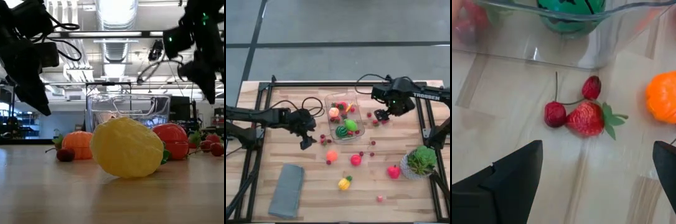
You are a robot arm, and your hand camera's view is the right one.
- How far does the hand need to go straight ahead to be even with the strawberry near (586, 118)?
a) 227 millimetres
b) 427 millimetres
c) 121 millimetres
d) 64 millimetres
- d
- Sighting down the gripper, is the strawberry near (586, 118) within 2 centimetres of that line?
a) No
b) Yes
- b
